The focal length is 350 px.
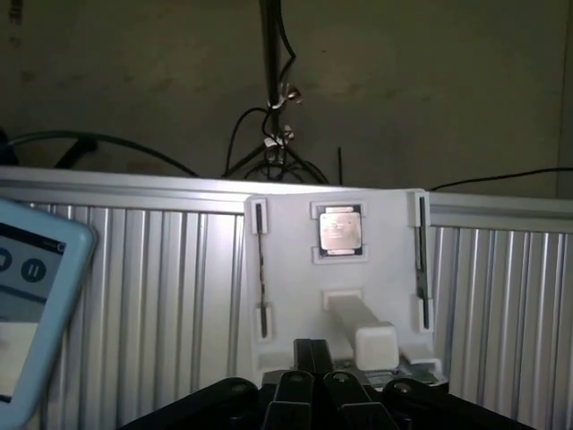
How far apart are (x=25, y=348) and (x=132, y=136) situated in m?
0.985

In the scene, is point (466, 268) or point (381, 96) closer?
point (466, 268)

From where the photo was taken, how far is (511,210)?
0.384 metres

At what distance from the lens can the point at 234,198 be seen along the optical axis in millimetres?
377

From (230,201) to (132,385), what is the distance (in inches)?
8.88

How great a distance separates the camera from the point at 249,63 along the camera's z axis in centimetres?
121.9

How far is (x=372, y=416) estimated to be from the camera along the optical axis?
82 mm

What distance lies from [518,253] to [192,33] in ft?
4.009

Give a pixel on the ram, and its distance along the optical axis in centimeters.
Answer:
(421, 261), 35.8 centimeters

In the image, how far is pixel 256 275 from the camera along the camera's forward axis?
1.216ft

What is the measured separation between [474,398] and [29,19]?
5.313ft

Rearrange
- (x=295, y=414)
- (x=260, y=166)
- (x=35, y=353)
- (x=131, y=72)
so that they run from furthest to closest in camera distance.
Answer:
(x=131, y=72) > (x=260, y=166) > (x=35, y=353) > (x=295, y=414)

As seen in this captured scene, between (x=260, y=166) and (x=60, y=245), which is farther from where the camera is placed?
(x=260, y=166)

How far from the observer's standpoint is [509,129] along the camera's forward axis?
124.2cm

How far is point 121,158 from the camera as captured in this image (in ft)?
3.872

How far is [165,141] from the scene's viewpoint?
47.25 inches

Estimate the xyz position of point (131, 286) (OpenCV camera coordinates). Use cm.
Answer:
(-16.5, 7.2, 37.5)

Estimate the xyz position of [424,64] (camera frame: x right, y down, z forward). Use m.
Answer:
(0.493, -0.551, 1.240)

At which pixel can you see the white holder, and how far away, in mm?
(295, 295), 370 mm
